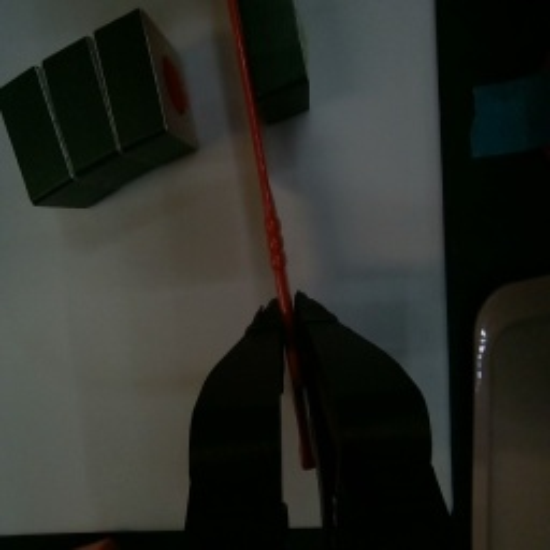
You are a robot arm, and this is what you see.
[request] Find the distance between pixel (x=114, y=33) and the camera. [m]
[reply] Somewhere near 0.12 m.
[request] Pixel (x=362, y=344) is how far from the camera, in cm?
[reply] Depth: 10 cm.
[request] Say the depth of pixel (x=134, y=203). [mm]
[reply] 171 mm.
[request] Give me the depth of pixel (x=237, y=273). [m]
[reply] Roughly 0.17 m from the viewpoint.
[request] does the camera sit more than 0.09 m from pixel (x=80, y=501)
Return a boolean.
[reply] True
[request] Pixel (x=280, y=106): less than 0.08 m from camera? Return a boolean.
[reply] False
